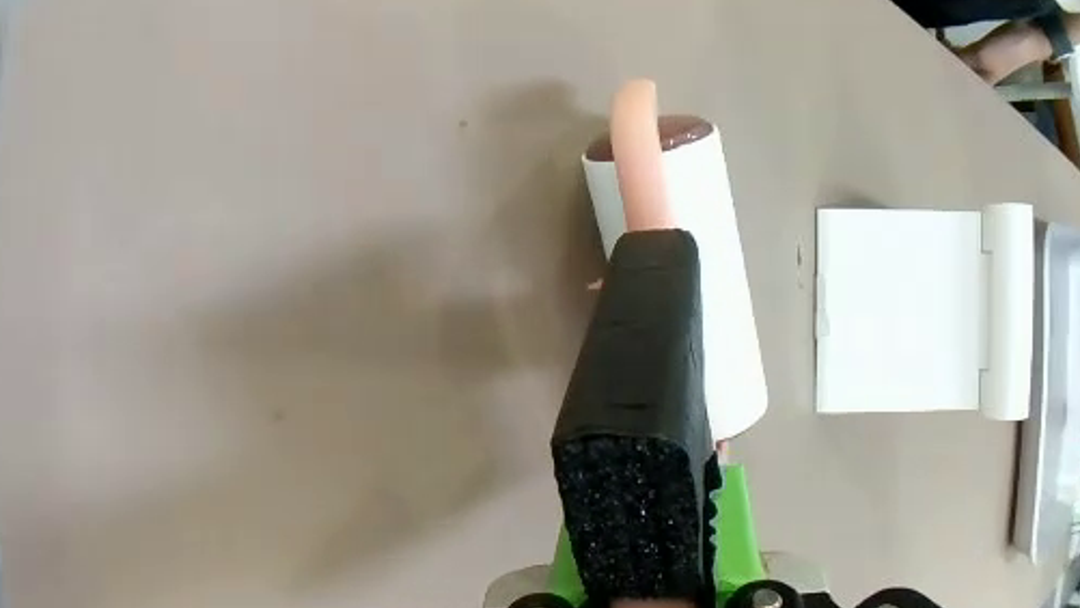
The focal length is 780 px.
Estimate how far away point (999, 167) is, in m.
0.64
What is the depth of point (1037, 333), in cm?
70.0
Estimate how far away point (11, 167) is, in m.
0.13
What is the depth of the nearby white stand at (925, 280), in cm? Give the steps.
Actual size ~ 10.1 cm
Edges: (925, 210), (925, 410)
Apparent size = 410 - 210 = 200 px
Depth = focal length * actual size / apparent size = 780 * 10.1 / 200 = 39.4 cm
